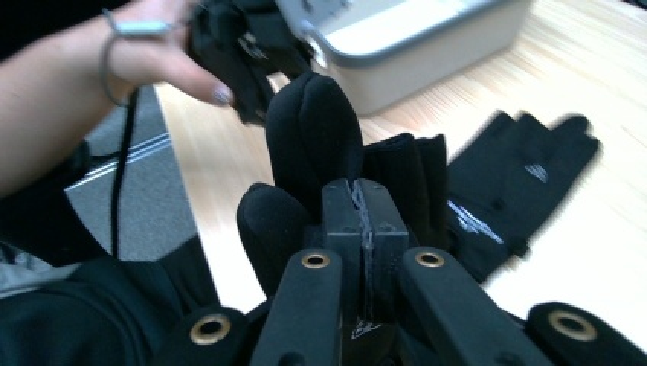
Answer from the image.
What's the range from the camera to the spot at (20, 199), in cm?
The range from the camera to the spot at (20, 199) is 37 cm.
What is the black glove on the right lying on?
A light wooden table
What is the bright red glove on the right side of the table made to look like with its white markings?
The glove on the right isn't red; it is black with white markings.
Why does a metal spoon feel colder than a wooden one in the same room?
Metal conducts heat away from your hand faster than wood does, so it feels colder even at the same temperature.
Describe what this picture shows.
A black gripper holds a dark glove above a light wooden table, with another black glove and a pale grey container nearby and a person's hand at the upper left.
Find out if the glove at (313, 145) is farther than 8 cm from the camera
Yes
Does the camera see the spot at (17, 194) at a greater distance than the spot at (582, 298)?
Yes
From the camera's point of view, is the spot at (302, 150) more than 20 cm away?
No
